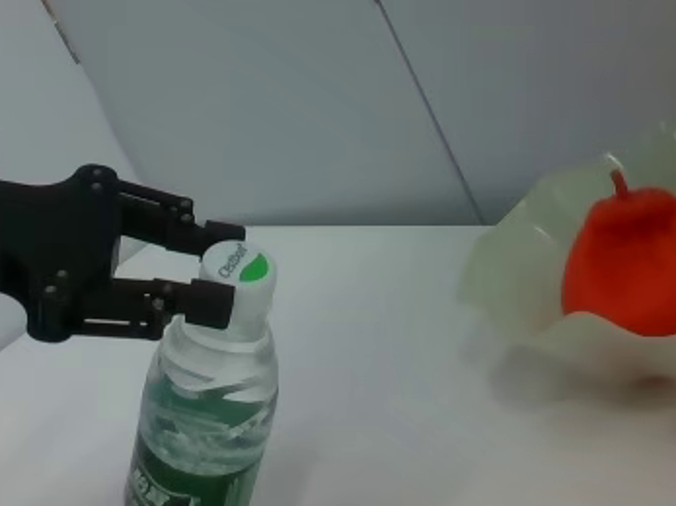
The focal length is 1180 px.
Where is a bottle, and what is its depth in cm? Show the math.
Position in the image: (211, 382)
Edge pixels: (143, 400), (269, 429)
Size in the image = √((269 − 143)² + (429 − 400)²) = 129 px
Actual size ≈ 5.5 cm
Depth = focal length × actual size ÷ size in the image = 1180 × 5.5 ÷ 129 = 50.3 cm
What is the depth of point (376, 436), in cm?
61.9
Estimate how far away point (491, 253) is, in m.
0.636
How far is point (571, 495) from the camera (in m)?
0.505
